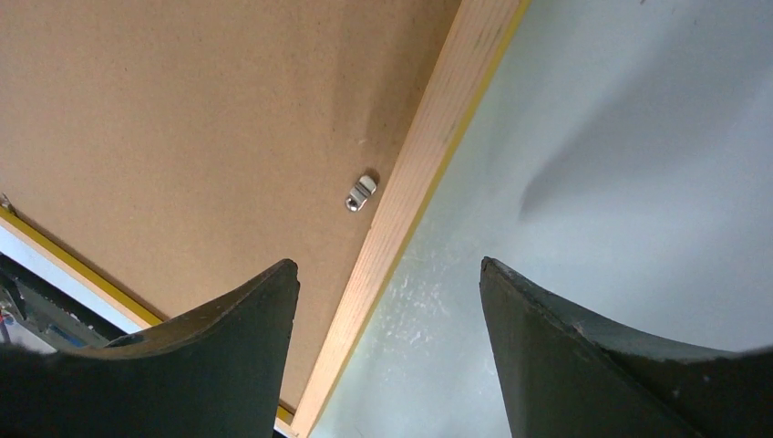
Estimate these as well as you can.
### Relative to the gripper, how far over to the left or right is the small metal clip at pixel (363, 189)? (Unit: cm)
left: 1.1

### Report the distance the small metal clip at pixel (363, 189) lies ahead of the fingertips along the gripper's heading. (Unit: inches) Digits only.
1.4

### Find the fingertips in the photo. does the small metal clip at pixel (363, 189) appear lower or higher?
higher

